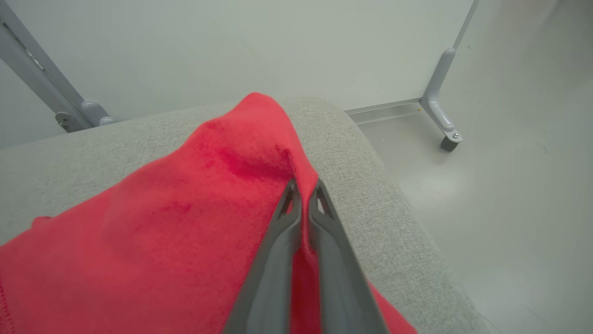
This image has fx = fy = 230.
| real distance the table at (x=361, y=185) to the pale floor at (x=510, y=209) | 64.9 centimetres |
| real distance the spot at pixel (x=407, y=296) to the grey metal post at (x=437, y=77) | 75.7 centimetres |
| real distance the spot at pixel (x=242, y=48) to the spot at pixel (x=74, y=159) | 40.4 centimetres |
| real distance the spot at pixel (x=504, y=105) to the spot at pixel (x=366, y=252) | 105.6 centimetres |
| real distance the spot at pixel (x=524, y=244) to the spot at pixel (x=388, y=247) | 62.5 centimetres |
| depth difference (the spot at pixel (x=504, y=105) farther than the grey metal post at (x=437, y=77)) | 14.9 centimetres |
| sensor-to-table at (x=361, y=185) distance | 22.4 centimetres |
